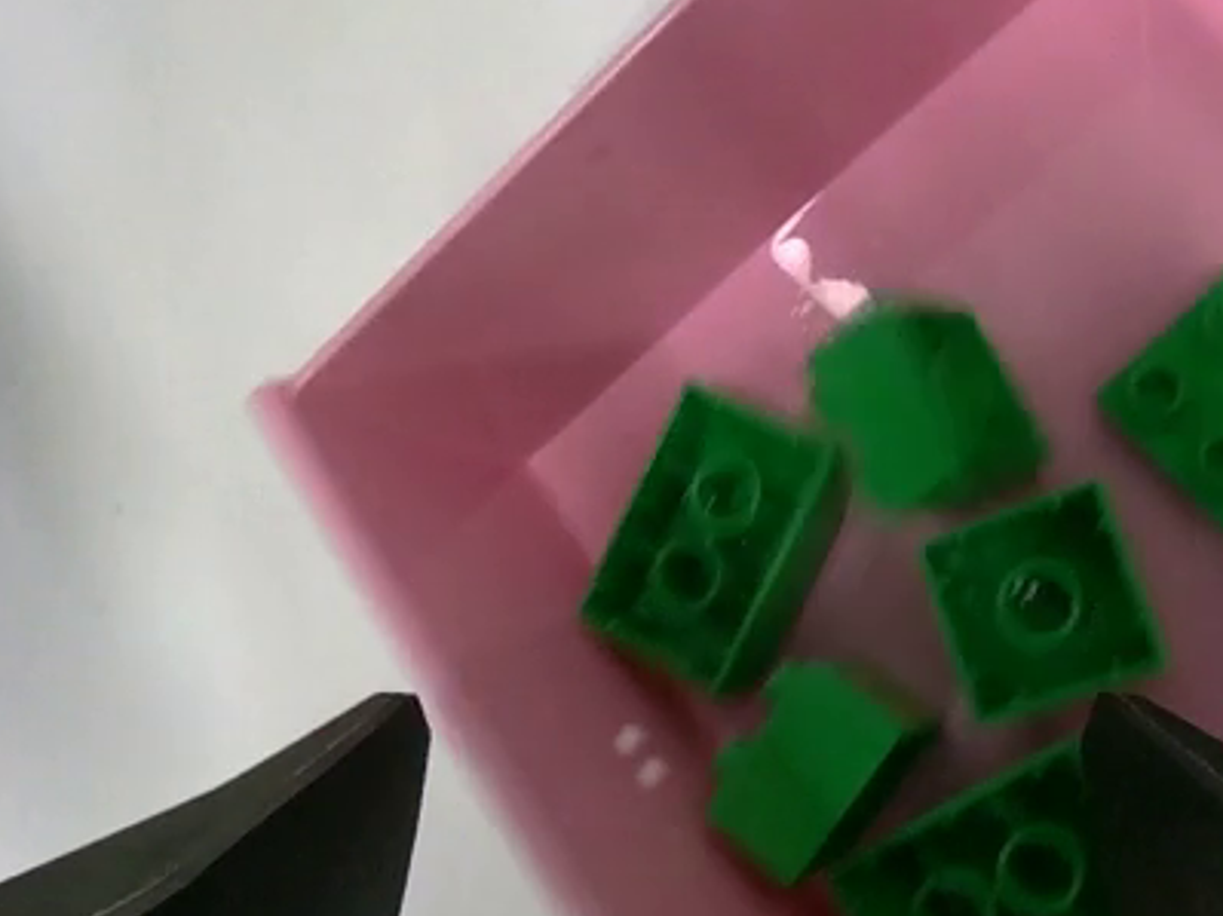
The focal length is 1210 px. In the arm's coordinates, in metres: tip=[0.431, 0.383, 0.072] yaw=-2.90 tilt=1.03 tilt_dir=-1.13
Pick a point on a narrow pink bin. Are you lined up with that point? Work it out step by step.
Narrow pink bin: at (1049, 59)
Going straight down, the gripper lands at: (847, 722)
Gap right in the picture ≈ 0.034 m
Gap up in the picture ≈ 0.120 m
Picture right, in the arm's axes = (cos(yaw), sin(yaw)) = (cos(-2.90), sin(-2.90)) = (-0.971, -0.239)
Picture up, in the arm's axes = (-sin(yaw), cos(yaw)) = (0.239, -0.971)
Move = gap right × picture right + gap up × picture up = 0.034 × (-0.971, -0.239) + 0.120 × (0.239, -0.971) = (-0.004, -0.125) m
New position = tip + move = (0.431, 0.383) + (-0.004, -0.125) = (0.427, 0.258) m
Length of the move = √((-0.004)² + (-0.125)²) = 0.125 m
Lined up (within 0.02 m)? 0.125 ≥ 0.02, so no
